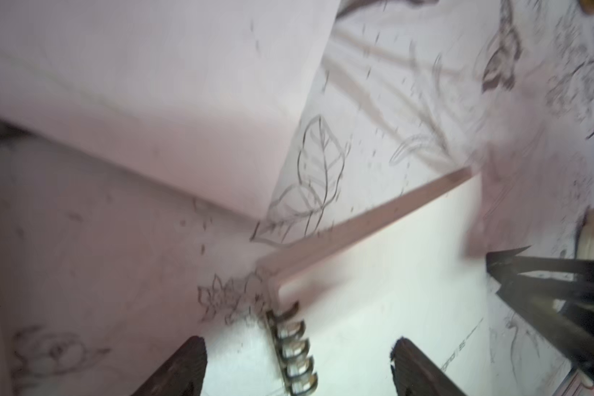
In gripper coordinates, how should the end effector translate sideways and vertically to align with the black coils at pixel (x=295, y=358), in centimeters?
left: 0.3 cm, then down: 2.5 cm

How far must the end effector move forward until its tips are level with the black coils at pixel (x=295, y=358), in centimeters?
1.4 cm

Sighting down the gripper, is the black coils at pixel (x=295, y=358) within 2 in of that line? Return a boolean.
true

